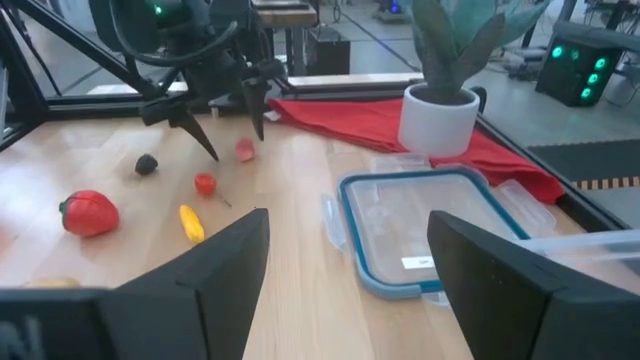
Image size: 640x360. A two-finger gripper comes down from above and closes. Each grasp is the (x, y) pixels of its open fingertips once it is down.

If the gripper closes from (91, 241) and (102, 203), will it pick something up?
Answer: Yes

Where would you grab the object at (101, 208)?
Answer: [[50, 248], [129, 201]]

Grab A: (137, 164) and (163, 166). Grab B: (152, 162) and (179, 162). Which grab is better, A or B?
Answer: A

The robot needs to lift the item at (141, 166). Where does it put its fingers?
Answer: [[125, 180], [165, 158]]

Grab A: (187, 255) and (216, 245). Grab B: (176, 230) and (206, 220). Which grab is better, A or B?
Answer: B

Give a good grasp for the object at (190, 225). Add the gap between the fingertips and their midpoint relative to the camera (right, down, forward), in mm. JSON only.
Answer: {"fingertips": [[172, 230], [209, 217]], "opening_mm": 37, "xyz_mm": [-132, 47, 336]}

